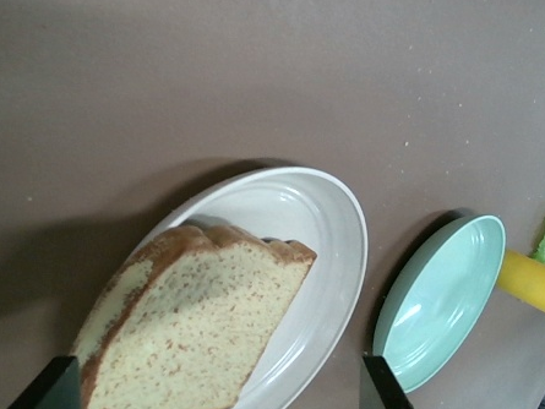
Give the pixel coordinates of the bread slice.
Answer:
(194, 336)

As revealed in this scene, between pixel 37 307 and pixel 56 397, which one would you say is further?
pixel 37 307

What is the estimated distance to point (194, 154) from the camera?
23.9cm

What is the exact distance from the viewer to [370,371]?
0.140 meters

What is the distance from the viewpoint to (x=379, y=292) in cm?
43.5

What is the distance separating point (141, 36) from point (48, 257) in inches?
4.19

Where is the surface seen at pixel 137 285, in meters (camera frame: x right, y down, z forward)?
(-0.057, 0.034, 0.198)

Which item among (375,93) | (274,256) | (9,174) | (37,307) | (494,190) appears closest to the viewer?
(9,174)

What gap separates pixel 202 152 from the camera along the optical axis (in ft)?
0.794

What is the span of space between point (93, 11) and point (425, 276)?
15.43 inches

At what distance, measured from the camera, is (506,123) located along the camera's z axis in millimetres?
472

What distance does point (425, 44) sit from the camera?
0.331m

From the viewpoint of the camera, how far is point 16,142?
0.593ft

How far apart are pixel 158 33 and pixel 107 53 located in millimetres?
25

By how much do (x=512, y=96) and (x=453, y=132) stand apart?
98mm

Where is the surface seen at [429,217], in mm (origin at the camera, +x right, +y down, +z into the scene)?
(143, 11, 442)

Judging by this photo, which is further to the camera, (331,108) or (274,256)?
(331,108)

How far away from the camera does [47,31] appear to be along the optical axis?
0.564 ft
